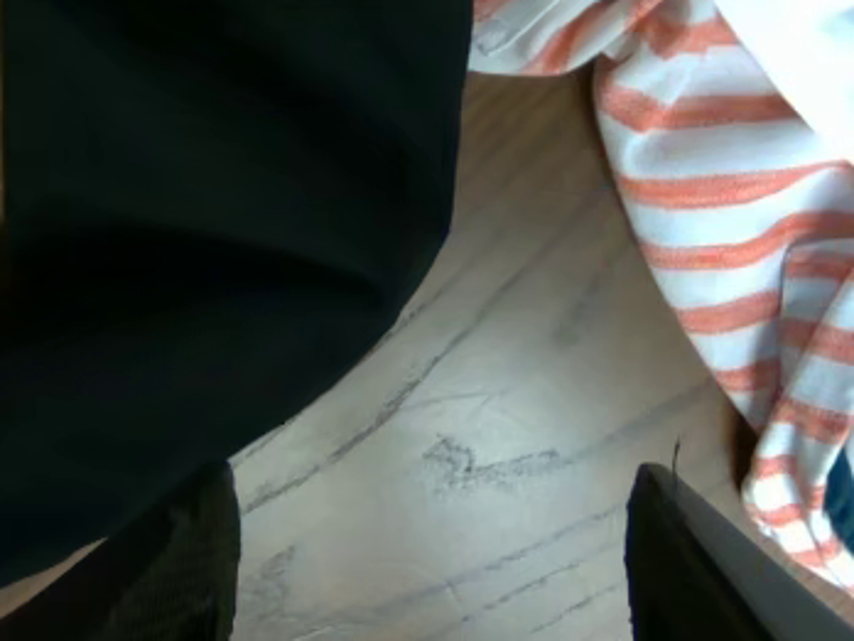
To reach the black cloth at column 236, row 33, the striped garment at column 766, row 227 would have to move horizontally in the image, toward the left.
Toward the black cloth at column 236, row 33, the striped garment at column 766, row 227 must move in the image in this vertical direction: up.
